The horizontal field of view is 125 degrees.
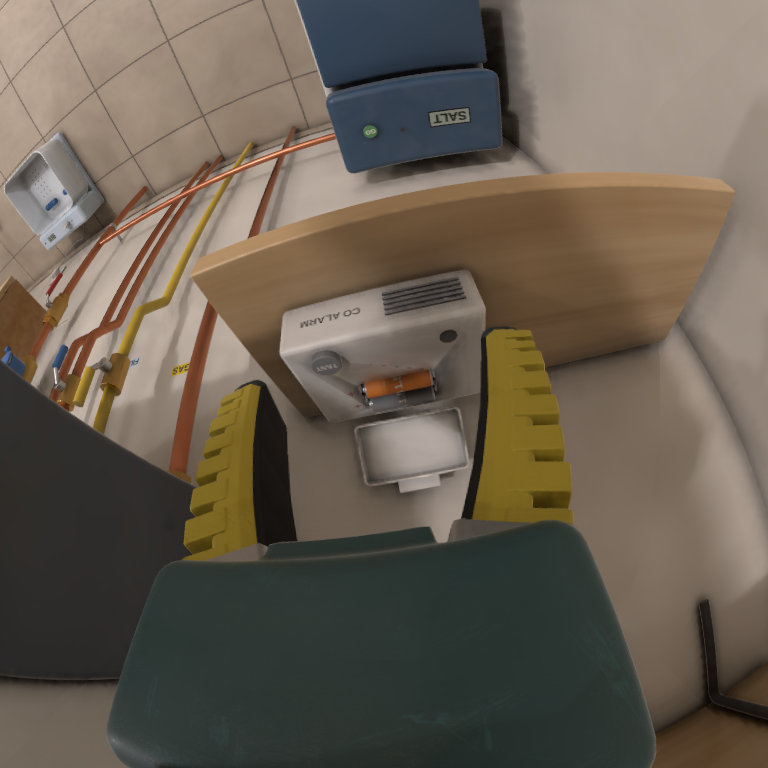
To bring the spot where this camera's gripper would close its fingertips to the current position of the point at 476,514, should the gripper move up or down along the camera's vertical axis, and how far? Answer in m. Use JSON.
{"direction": "down", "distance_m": 0.024}

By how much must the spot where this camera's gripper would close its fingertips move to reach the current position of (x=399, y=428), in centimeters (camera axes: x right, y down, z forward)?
(1.6, 3.4, 14.1)

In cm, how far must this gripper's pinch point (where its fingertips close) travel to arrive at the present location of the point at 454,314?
8.5

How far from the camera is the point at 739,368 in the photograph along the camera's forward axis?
227 mm

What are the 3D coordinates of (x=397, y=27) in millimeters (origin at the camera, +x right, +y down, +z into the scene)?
(22, -576, 358)

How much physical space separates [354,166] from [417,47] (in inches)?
9.97

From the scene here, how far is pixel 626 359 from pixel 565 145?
1.307 ft

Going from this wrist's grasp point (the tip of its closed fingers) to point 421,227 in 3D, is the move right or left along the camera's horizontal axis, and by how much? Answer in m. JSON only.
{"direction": "right", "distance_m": 0.025}

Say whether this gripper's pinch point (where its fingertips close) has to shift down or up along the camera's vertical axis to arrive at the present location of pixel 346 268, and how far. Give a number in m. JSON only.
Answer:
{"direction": "up", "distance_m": 0.073}

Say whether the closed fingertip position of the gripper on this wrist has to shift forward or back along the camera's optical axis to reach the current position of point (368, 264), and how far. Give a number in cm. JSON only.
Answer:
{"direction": "forward", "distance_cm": 6.9}

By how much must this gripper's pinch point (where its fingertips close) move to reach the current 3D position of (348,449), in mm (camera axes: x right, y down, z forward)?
(-31, 61, 192)

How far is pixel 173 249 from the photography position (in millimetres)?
689

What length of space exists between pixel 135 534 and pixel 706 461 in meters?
0.47

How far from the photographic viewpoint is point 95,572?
0.371 ft

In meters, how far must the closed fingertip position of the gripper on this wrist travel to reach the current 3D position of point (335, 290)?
0.11

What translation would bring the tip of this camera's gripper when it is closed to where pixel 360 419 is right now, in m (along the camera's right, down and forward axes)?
(-0.020, 0.034, 0.207)

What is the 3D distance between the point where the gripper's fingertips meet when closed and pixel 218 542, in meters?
0.09

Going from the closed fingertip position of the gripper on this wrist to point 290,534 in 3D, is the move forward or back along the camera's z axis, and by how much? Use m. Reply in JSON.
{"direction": "back", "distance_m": 0.047}

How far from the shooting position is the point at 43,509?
0.315 feet

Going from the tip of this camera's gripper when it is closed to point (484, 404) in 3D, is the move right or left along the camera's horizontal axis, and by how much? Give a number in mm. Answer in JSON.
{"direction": "right", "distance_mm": 31}
